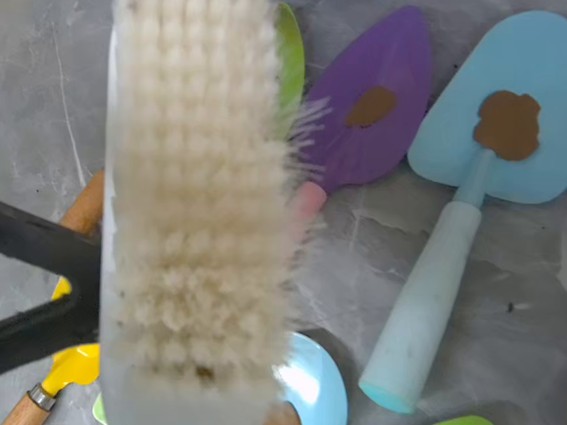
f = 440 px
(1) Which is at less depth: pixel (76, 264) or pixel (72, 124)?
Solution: pixel (76, 264)
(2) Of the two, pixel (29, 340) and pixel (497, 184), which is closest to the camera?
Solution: pixel (29, 340)
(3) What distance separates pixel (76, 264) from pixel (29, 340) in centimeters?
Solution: 2.3 centimeters
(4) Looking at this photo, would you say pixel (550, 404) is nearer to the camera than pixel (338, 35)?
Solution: yes
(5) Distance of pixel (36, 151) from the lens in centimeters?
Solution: 36.7 centimeters
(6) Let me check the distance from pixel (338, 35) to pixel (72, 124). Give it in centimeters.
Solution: 22.6 centimeters
